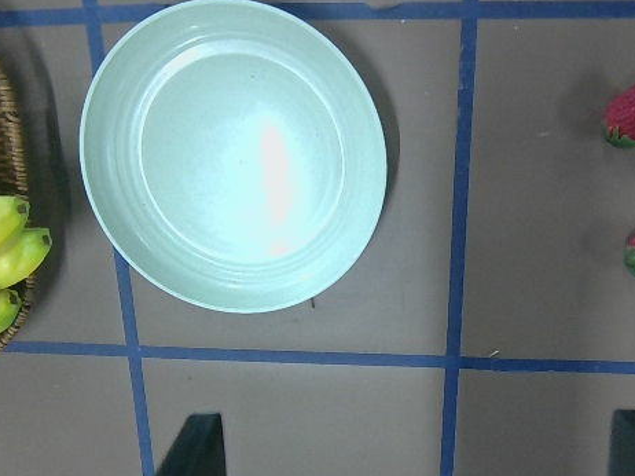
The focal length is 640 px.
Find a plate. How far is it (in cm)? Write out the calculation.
Position in the image: (235, 149)
Opposite edges: (80, 155), (385, 155)
Size in the image = 385 - 80 = 305 px
Actual size ~ 19.4 cm
Distance from the camera = focal length * actual size / size in the image = 640 * 19.4 / 305 = 40.7 cm
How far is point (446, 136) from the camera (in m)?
0.411
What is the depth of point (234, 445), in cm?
50.0
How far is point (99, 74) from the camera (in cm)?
38.9
